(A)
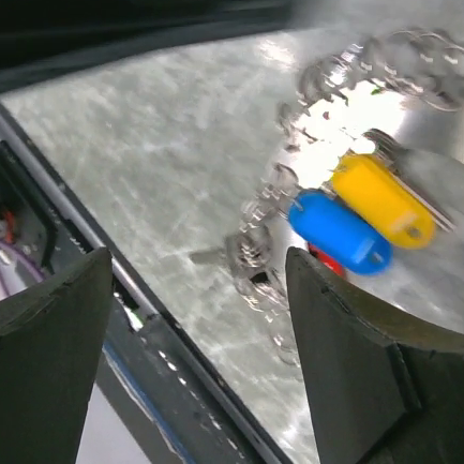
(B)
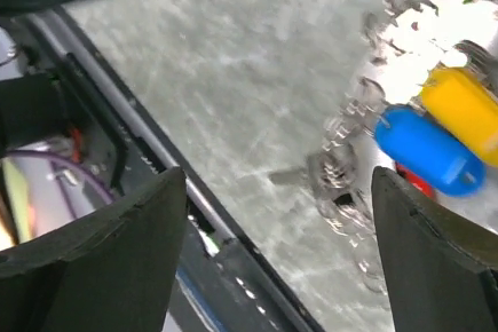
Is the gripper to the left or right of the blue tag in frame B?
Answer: left
